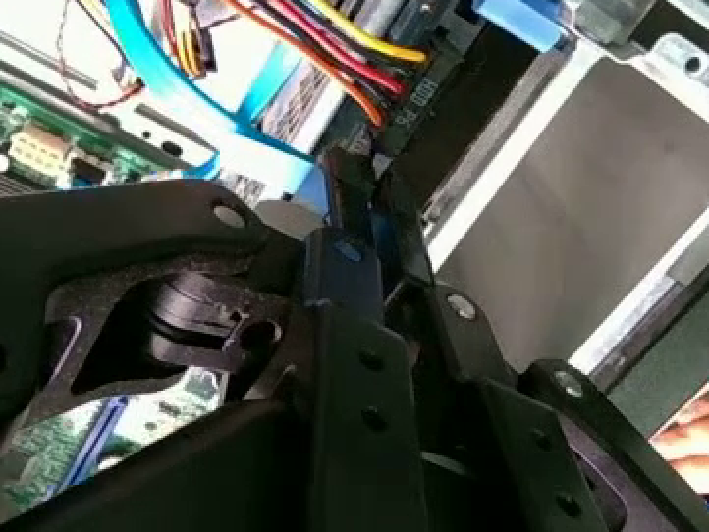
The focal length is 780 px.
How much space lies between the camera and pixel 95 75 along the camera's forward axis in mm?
299

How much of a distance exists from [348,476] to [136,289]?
4.5cm

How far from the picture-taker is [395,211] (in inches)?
5.87

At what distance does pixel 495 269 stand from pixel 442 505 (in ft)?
0.675

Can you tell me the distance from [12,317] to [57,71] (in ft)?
0.832

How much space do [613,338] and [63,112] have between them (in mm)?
226

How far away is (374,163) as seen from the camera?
0.170 meters

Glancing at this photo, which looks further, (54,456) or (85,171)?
(54,456)

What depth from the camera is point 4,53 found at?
0.293 m

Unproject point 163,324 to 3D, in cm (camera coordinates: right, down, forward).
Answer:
(-2.7, 0.8, 10.8)

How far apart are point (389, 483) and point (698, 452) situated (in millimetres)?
391

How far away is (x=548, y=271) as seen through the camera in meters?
0.254

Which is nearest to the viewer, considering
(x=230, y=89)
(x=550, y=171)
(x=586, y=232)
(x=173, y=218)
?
(x=173, y=218)

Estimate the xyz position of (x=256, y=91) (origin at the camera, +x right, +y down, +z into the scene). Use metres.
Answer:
(-0.031, -0.054, 0.241)

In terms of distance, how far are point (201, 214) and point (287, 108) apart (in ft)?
0.362

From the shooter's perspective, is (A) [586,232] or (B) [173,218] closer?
(B) [173,218]

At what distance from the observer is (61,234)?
88 millimetres

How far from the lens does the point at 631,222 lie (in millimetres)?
221

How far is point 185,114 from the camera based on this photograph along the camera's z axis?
15.2 centimetres

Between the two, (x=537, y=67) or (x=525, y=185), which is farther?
(x=525, y=185)

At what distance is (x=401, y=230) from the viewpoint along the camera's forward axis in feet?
0.472

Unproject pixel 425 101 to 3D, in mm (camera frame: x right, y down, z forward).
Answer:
(14, -33, 154)

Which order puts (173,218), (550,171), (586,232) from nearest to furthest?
(173,218) < (586,232) < (550,171)
